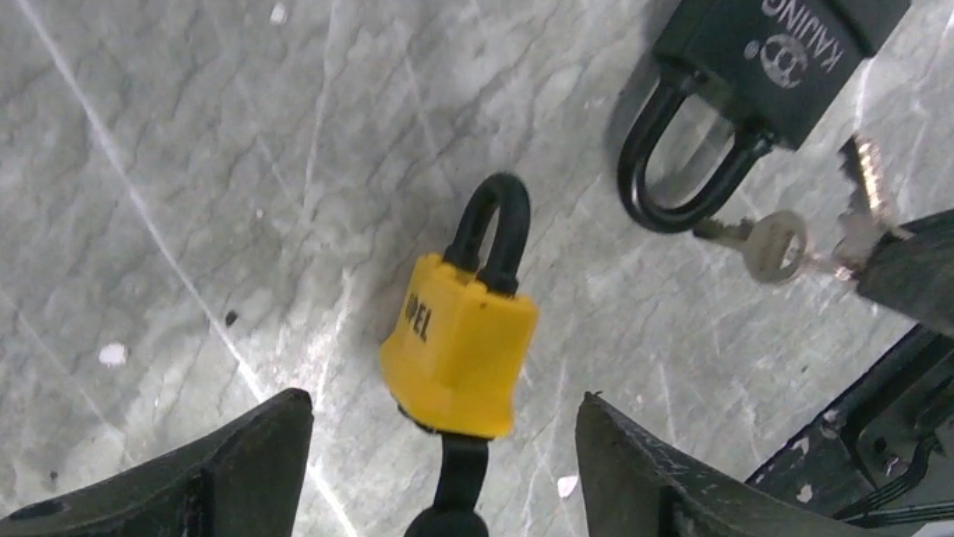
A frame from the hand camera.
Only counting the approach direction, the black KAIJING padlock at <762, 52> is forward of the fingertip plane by 7 cm.
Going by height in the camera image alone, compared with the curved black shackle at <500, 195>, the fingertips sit lower.
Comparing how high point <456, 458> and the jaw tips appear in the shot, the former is lower.
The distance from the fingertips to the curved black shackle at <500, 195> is 5 cm.
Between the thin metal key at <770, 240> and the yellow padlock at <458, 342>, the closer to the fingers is the yellow padlock.
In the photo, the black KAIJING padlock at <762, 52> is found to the right of the gripper.
